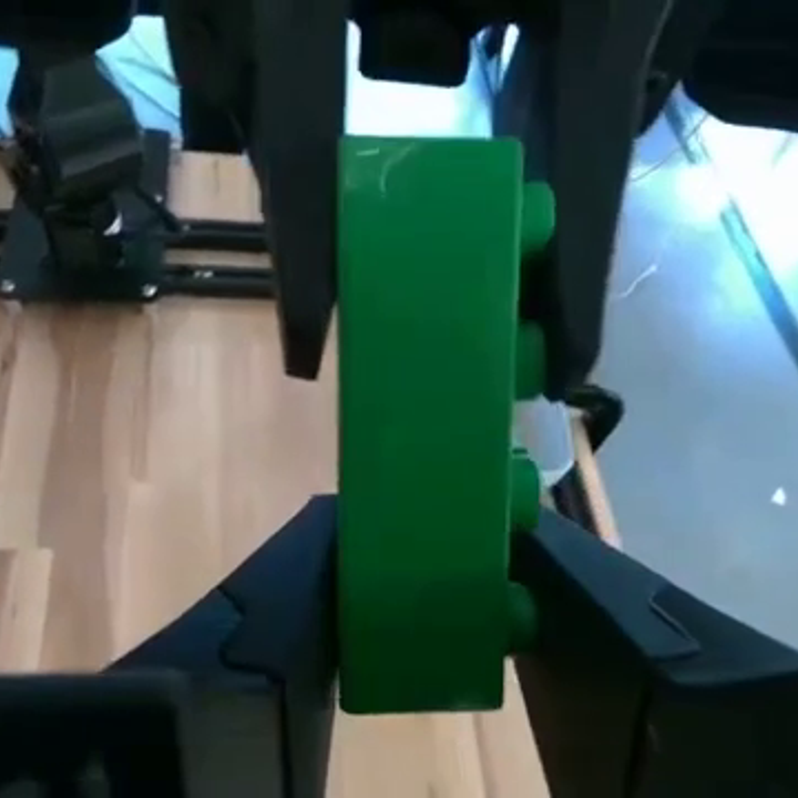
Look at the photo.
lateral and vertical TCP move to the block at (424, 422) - left 0.2 cm / up 2.3 cm
